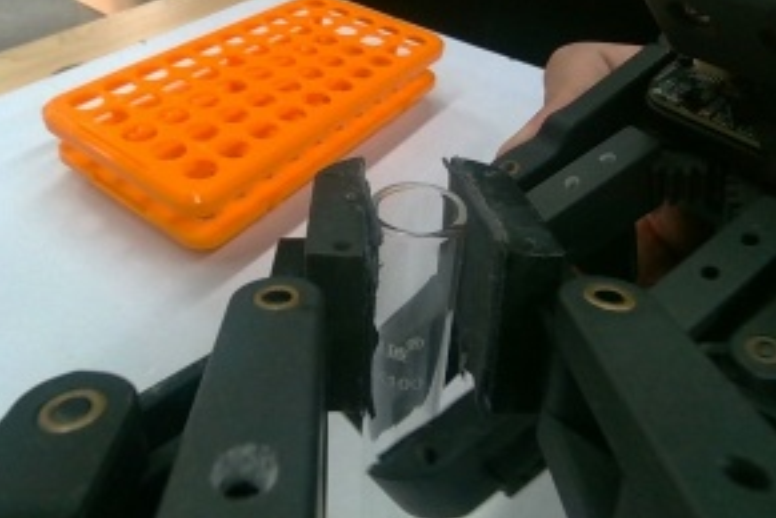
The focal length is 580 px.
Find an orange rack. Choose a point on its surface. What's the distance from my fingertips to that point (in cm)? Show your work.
Where the fingertips would meet: at (400, 210), depth ~ 11.2 cm
Orange rack: at (209, 126), depth ~ 30.8 cm
Ahead = object depth - fingertip depth = 30.8 - 11.2 = 19.6 cm
Right of the fingertips ~ -8.4 cm
Down from the fingertips ~ -4.1 cm
Straight-line distance = sqrt(ahead**2 + right**2 + down**2) = sqrt(19.6**2 + (-8.4)**2 + (-4.1)**2) = 21.7 cm
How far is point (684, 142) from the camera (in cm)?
13.1
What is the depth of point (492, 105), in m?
0.439
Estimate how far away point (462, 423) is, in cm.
10.1
